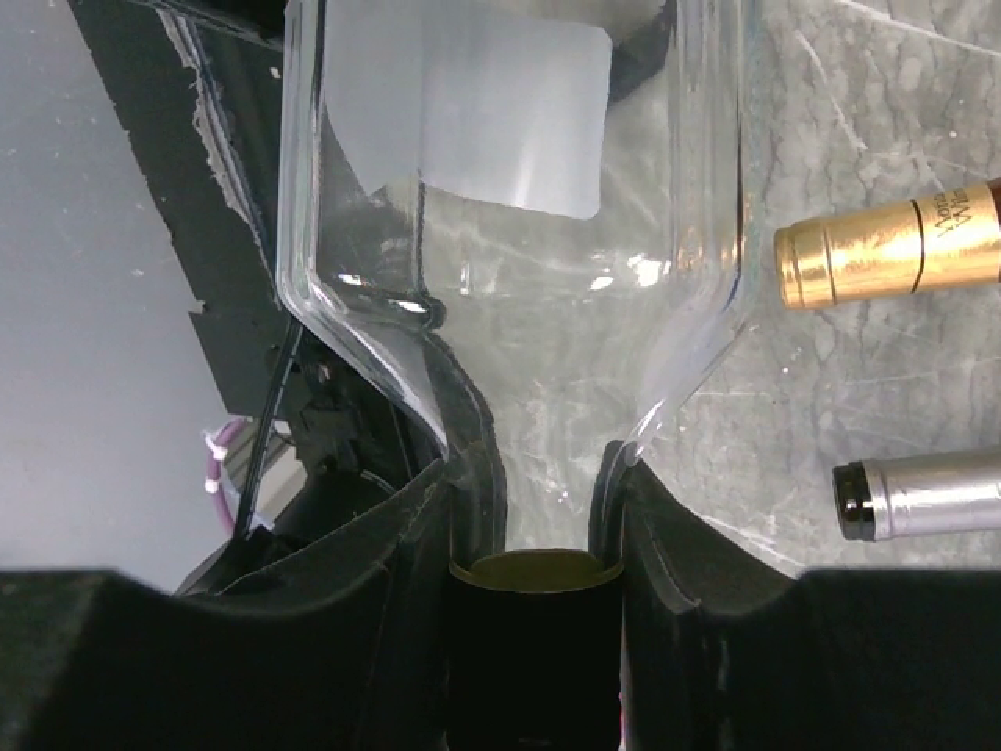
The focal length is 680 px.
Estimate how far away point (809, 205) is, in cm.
25.2
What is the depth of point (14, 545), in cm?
54.8
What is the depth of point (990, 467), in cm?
22.5
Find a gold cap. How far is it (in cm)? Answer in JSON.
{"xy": [900, 249], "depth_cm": 20.2}
